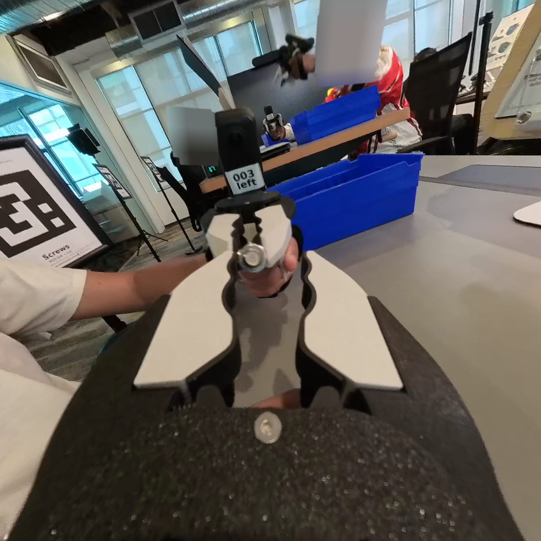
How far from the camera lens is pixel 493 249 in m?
0.285

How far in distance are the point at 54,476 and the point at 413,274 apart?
1.108 ft

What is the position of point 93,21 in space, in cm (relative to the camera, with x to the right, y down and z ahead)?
(-249.8, -351.3, 320.6)

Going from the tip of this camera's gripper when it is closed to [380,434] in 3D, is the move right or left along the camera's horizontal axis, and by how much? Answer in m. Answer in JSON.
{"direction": "right", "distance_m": 0.024}

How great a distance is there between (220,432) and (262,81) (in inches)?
167.25

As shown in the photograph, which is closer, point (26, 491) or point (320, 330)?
point (320, 330)

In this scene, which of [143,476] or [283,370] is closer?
[143,476]

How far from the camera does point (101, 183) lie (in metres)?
4.093

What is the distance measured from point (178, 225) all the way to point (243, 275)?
16.781 feet

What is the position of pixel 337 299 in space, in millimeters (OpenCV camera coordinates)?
(27, 12, 91)

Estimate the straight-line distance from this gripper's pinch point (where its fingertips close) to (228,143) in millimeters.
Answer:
149

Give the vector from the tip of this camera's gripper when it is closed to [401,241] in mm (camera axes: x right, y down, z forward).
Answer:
(212, -38, 224)

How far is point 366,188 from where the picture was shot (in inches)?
15.12

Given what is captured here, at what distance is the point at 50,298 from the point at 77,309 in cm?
4.2

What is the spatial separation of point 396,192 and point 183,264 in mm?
402

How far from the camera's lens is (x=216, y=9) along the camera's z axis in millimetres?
3269

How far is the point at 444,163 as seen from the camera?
62.3 centimetres

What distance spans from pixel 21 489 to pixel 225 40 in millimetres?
5646

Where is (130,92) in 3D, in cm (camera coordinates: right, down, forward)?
(-251.3, -320.1, 407.7)

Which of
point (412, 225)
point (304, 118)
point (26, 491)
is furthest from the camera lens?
point (304, 118)

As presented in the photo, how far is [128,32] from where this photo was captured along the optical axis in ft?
10.535

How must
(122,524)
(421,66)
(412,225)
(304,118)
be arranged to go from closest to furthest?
(122,524)
(412,225)
(304,118)
(421,66)

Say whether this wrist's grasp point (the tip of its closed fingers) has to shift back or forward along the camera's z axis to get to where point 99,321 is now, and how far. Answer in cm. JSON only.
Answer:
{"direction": "forward", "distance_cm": 201.3}

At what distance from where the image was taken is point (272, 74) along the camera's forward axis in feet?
10.700

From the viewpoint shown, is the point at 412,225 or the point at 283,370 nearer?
the point at 283,370

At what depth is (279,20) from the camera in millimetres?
3738

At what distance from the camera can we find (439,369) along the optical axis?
6.5 centimetres
